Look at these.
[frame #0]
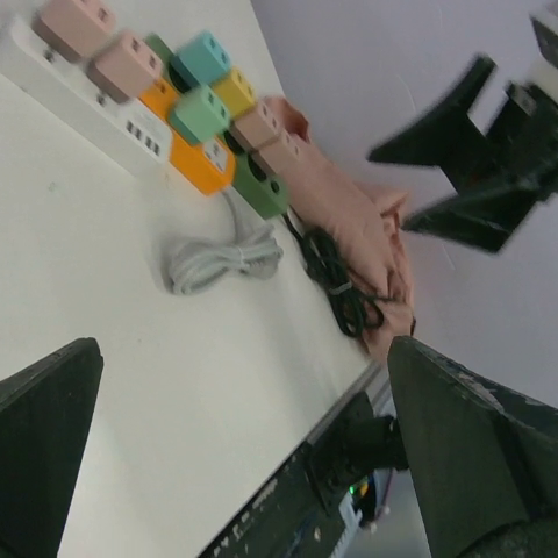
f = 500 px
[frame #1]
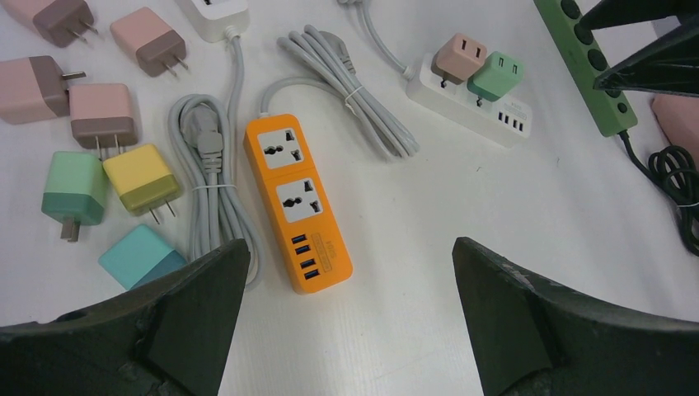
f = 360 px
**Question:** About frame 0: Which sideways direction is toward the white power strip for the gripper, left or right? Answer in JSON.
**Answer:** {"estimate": "left"}

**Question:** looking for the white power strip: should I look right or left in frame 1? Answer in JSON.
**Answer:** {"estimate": "right"}

